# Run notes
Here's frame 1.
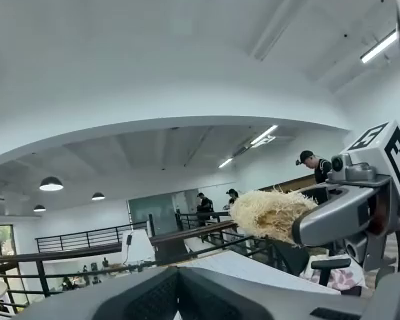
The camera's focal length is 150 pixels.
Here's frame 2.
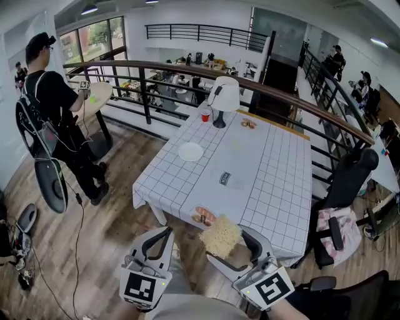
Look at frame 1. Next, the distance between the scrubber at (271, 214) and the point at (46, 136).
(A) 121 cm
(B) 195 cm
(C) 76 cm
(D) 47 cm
B
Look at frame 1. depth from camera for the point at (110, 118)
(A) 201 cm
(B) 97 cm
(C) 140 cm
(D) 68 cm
C
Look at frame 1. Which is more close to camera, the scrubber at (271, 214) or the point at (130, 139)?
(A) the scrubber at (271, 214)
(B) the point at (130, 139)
A
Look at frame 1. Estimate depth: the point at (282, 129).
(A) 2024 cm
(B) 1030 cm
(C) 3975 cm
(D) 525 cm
D
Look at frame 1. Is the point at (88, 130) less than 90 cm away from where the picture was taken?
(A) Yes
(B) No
B
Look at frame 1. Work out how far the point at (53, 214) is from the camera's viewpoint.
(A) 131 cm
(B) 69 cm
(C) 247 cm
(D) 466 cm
D
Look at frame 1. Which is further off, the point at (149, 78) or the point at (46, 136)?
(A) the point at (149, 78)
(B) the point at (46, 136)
A
